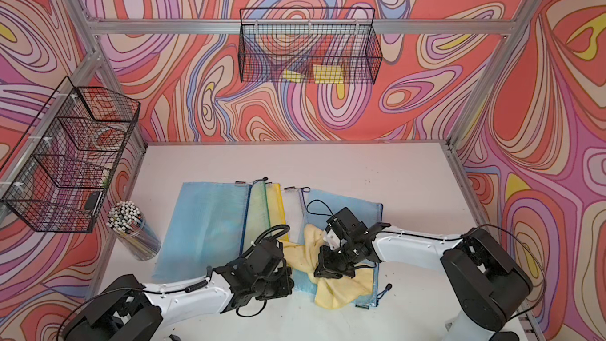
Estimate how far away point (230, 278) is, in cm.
63.6
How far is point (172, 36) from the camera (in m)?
0.954
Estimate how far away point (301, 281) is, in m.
0.885
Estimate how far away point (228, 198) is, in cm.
106.0
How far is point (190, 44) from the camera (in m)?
0.975
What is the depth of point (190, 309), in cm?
52.7
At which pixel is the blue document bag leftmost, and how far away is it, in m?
(206, 224), 1.013 m
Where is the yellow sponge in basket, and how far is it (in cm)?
(329, 73), 93.2 cm
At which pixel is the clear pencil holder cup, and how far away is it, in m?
(126, 220), 0.809 m
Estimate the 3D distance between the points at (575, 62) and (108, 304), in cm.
105.4
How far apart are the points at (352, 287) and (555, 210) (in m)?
0.530
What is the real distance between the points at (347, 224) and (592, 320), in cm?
56.4
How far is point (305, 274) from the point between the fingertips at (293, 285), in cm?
5.1
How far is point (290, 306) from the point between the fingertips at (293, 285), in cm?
5.6
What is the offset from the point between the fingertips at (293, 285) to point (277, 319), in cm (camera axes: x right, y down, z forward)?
-4.2, 8.1, -2.4
